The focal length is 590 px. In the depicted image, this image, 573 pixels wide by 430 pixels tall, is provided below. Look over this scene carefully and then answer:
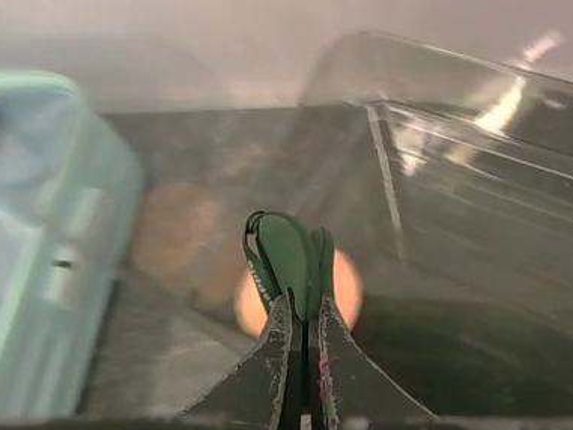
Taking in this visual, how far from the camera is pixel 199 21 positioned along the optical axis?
1.547ft

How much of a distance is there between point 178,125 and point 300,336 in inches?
17.75

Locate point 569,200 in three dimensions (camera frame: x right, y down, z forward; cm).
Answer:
(20.7, -1.1, 41.9)

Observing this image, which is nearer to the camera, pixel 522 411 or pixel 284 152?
pixel 522 411

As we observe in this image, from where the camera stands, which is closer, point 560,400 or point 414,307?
point 560,400

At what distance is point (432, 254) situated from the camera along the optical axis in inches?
16.87

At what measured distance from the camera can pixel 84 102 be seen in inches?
16.46

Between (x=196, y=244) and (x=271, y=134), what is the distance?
4.52 inches

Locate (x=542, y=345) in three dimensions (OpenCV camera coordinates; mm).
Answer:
(172, 87, 383)

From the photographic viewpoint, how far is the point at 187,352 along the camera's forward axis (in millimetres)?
446

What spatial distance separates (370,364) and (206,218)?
15.85 inches

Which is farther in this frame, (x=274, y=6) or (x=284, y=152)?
(x=284, y=152)

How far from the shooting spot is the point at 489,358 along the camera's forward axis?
388 mm

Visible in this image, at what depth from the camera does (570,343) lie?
0.378m

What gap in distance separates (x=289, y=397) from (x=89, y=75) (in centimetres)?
52.6

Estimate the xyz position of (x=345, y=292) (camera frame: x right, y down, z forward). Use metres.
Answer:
(0.029, 0.039, 0.292)

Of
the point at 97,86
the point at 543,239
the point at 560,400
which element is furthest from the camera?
the point at 97,86

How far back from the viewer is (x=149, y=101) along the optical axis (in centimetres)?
56.0

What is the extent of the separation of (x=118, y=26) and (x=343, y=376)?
46.0 centimetres

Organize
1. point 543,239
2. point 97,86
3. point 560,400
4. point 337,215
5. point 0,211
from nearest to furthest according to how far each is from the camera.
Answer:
point 560,400
point 543,239
point 337,215
point 0,211
point 97,86

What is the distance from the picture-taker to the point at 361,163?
1.557 feet

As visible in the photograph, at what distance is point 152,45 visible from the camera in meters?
0.505

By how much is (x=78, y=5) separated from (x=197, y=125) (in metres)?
0.135
